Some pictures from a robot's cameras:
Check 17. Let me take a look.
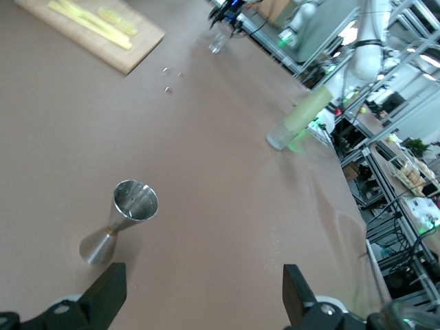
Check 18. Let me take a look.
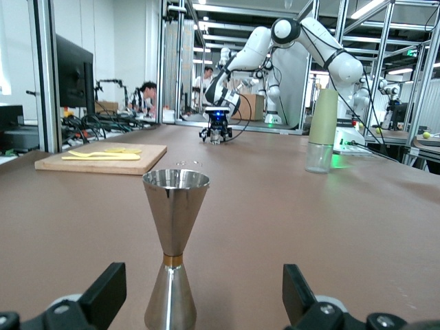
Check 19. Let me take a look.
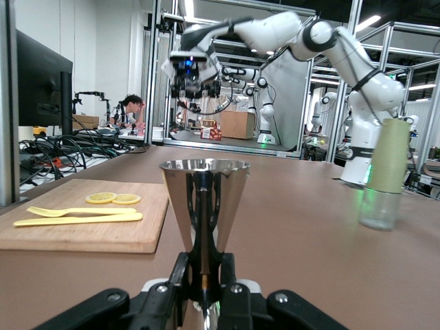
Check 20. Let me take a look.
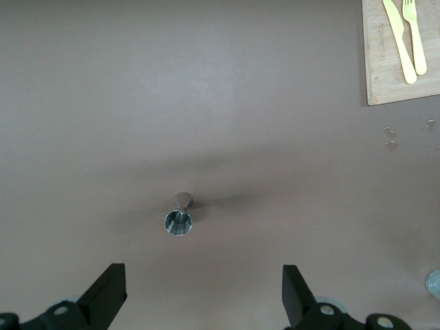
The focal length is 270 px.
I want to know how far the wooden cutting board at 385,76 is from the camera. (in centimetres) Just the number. 52.5
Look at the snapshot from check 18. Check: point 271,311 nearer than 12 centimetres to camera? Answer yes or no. no
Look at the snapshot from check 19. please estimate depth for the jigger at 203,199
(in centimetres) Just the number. 12.0
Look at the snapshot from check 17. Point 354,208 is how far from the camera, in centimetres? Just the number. 97.5
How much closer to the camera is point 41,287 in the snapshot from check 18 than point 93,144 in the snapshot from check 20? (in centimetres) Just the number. 30.3
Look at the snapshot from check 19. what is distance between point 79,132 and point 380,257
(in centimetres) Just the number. 141.3
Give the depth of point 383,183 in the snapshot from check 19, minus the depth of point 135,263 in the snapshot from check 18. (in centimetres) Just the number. 27.5
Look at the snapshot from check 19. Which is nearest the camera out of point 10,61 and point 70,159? point 10,61
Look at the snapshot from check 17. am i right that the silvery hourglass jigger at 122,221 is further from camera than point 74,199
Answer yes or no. no
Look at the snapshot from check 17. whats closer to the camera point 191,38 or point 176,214 point 176,214
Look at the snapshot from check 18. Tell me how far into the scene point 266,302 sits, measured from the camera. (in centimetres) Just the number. 23.5
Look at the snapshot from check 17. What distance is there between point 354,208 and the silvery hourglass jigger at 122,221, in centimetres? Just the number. 92.8
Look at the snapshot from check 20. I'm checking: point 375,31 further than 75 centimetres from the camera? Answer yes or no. no
